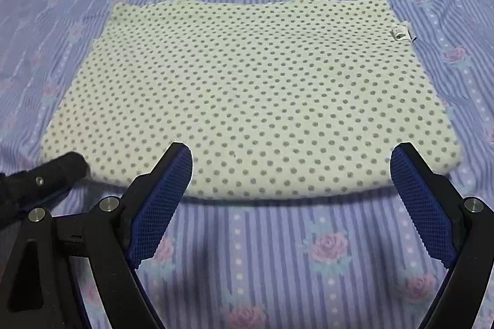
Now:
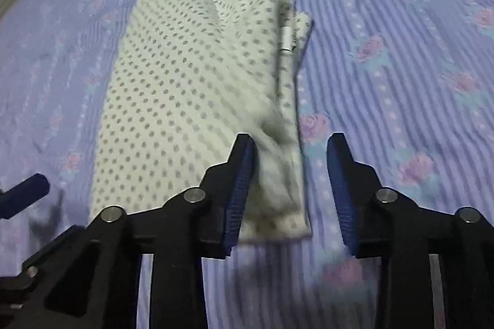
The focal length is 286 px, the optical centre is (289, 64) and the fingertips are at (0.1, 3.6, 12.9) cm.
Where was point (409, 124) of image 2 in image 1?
[491, 105]
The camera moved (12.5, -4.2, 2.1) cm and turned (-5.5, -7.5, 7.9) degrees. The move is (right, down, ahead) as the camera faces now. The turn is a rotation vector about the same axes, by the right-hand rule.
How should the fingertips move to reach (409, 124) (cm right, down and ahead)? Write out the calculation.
In image 1: (491, 105)
Lens distortion: too large to triangulate
Depth ≈ 14.8 cm
Right of the camera ≈ 6.7 cm
Down from the camera ≈ 3.4 cm
From the fingertips = (right, down, depth) - fingertips = (6.7, 3.4, 14.8) - (0.1, 3.6, 12.9) = (6.6, -0.2, 1.9) cm
Between the fingers? no
